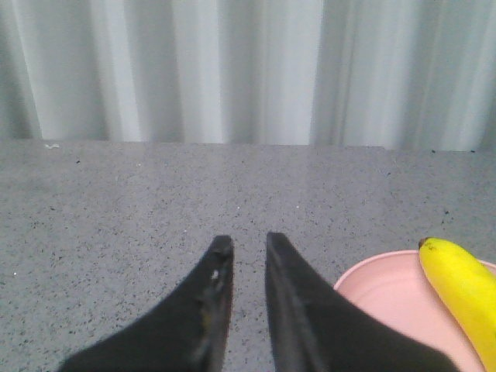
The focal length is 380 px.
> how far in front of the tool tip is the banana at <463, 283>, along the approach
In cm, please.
13.7 centimetres.
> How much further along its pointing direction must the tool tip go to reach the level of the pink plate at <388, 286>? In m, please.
0.177 metres.
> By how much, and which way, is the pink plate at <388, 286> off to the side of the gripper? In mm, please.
Right 124 millimetres.
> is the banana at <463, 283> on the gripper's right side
Yep.
